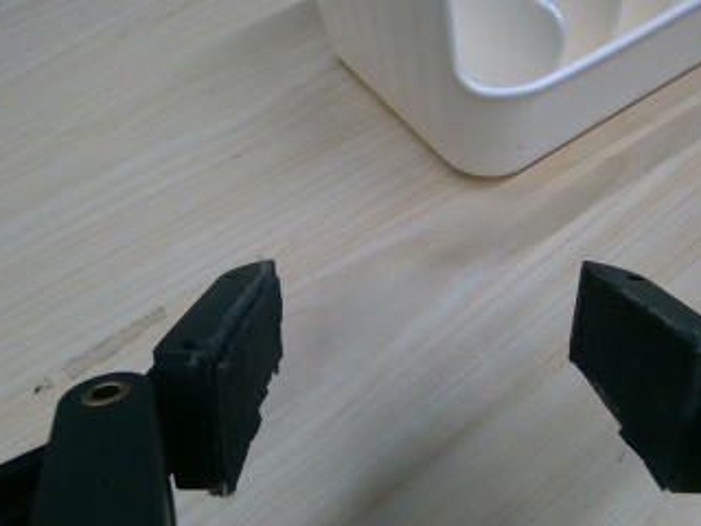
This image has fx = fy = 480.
distance from the tray at pixel column 491, row 121 to the spot at pixel column 66, row 145	20.9 centimetres.
range to the tray at pixel column 491, row 121	15.2 centimetres.
depth of the spot at pixel column 564, row 496	12.7 centimetres.
the spot at pixel column 614, row 470 compared to the spot at pixel column 480, row 25, nearer	The spot at pixel column 614, row 470.
est. distance the spot at pixel column 480, row 25 to the spot at pixel column 419, row 338	10.7 centimetres.
the spot at pixel column 40, row 75 z-depth	28.3 centimetres.
lens-to-spot at pixel column 66, row 145 distance	24.5 centimetres.
